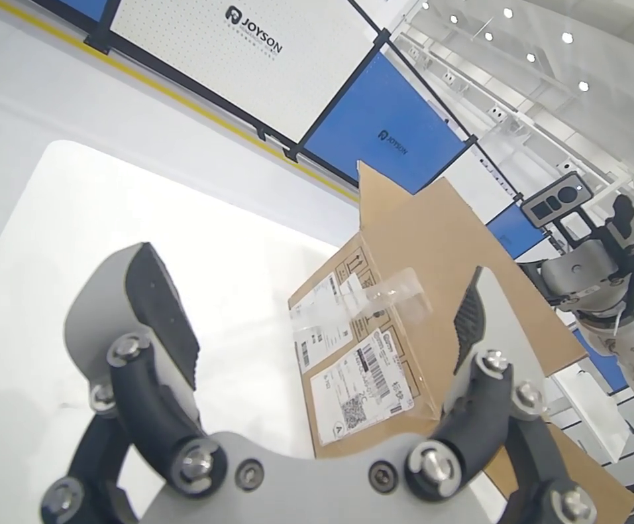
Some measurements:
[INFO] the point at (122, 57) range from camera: 1.9 metres
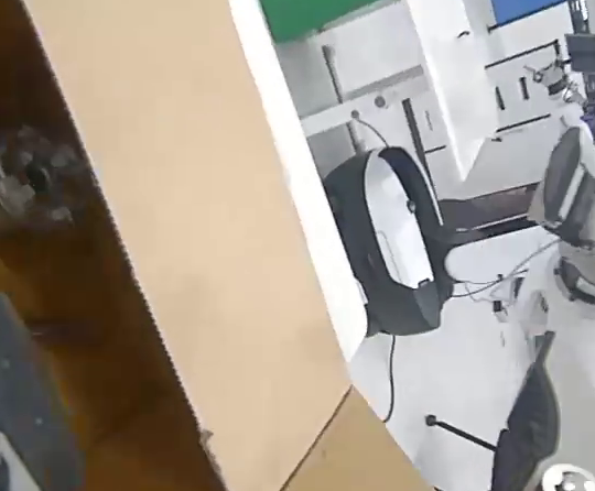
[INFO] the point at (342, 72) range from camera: 2.5 metres
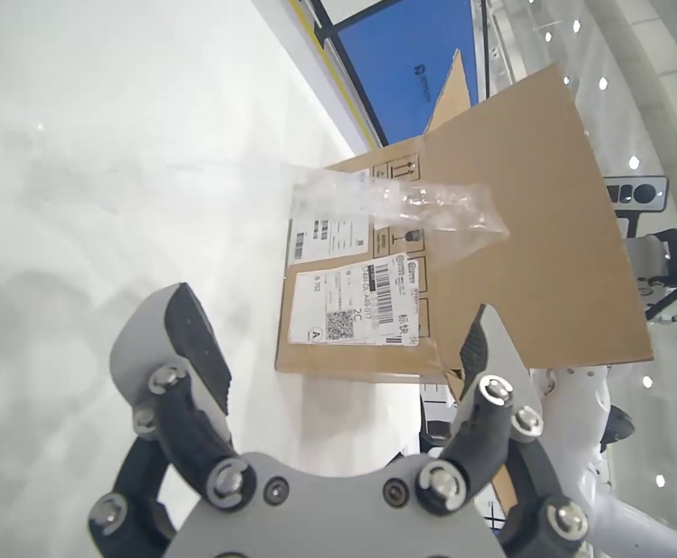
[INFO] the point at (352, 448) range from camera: 0.4 metres
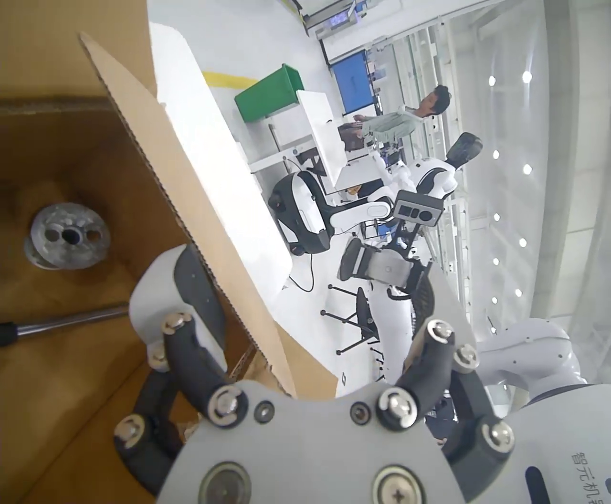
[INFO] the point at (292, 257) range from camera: 2.2 metres
